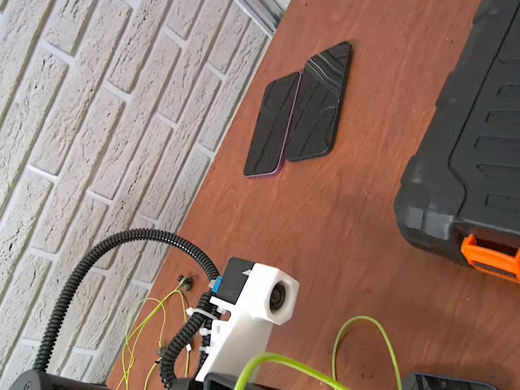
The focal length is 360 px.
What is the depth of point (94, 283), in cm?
63.5
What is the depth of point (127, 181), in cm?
62.0
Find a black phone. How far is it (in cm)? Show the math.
Location: (325, 73)
Edges: (307, 159), (328, 48)
Size in pixels = √((328 - 307)² + (159 - 48)²) = 113 px
Actual size ≈ 14.9 cm
Depth = focal length · actual size / size in pixels = 360 · 14.9 / 113 = 47.5 cm
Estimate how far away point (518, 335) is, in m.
0.243
